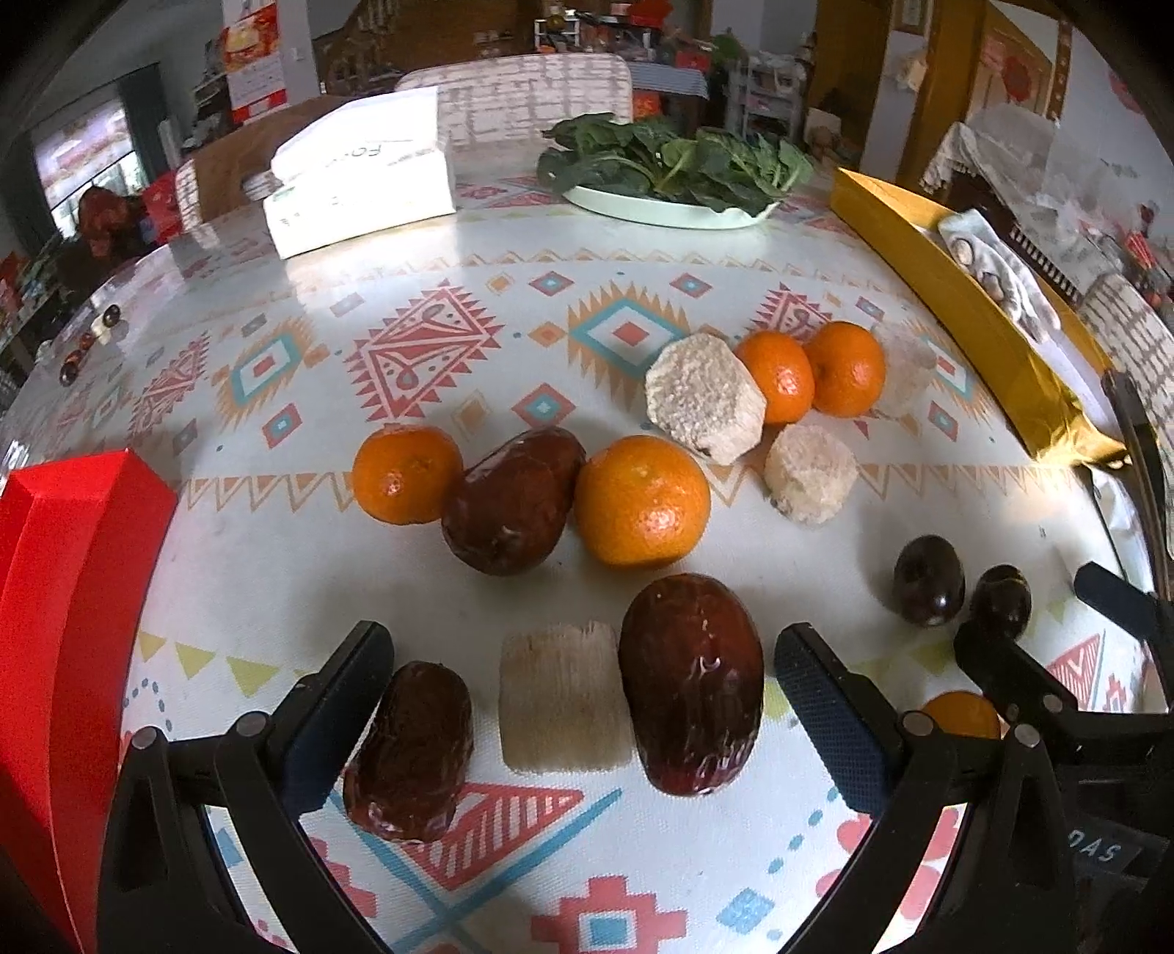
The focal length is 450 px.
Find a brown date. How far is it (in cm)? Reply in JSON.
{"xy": [690, 650], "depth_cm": 8.4}
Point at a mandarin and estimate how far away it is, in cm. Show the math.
Position in the image: (642, 494)
Opposite edges: (574, 501), (709, 501)
Apparent size = 709 − 574 = 135 px
Real size ≈ 3.3 cm
Distance from the camera = focal length × real size / apparent size = 450 × 3.3 / 135 = 11.0 cm
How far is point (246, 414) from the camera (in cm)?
16.2
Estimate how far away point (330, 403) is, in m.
0.162
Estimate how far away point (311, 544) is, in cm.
12.8
